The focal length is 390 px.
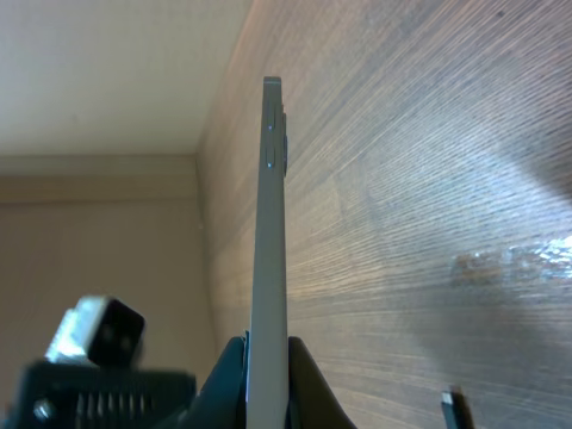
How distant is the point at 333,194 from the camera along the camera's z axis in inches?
13.57

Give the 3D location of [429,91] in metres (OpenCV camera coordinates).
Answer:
(0.085, -0.073, 0.233)

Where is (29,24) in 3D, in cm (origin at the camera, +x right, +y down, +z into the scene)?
(-32.1, -23.8, 46.3)

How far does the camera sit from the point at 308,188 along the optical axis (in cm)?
38.8

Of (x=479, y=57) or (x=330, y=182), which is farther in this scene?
(x=330, y=182)

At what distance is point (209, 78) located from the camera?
64.3cm

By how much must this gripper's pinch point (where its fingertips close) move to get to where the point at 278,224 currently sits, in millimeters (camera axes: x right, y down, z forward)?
(3, -32, 4)

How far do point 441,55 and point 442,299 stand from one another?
0.14 m

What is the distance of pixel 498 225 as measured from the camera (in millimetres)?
198

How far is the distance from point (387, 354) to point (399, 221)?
10.0 centimetres

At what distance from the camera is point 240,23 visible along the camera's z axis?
20.97 inches

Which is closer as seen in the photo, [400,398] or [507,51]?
[507,51]

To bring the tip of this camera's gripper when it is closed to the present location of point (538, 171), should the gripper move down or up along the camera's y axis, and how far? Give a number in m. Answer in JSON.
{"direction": "up", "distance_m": 0.054}

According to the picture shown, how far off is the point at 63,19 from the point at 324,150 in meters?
0.38

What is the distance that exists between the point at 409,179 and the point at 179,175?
0.74 meters

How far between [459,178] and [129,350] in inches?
9.09

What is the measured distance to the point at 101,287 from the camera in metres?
0.81

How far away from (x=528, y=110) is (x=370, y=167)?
12.3 centimetres

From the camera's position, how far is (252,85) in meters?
0.52

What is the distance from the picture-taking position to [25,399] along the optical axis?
157mm

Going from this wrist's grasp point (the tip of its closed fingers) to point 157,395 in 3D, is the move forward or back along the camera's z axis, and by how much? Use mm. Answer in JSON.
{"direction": "forward", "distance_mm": 63}

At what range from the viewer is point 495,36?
192 millimetres

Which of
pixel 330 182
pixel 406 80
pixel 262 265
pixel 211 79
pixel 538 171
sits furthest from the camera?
pixel 211 79

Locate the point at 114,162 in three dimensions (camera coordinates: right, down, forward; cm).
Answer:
(-39.4, -12.0, 87.0)

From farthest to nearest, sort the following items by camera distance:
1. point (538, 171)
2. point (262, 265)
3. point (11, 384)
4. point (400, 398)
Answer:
1. point (11, 384)
2. point (400, 398)
3. point (538, 171)
4. point (262, 265)

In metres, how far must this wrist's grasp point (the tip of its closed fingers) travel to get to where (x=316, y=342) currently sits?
0.31

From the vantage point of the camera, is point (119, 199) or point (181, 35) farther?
point (119, 199)
